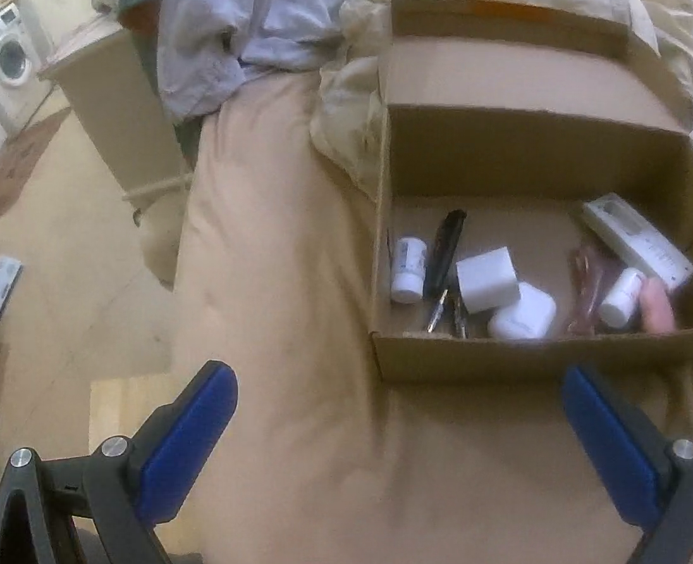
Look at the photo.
1. Give me the difference in range between point (269,78) and point (370,463), the first being farther. I need it in inches.
About 10.6 inches
2. Give me the difference in range between point (97,421) and point (581,460), the first being farther. I need it in inches.
About 16.1 inches
3. Give me the difference in range between point (652,297) and point (517,547), the first being farther. I need it in inches.
About 1.4 inches
4. How far is point (402,376) from where the picture was taken? I need it in inches.
About 10.2 inches
5. how far between point (517,547) and point (402,376)
I need it in inches.
About 5.8 inches
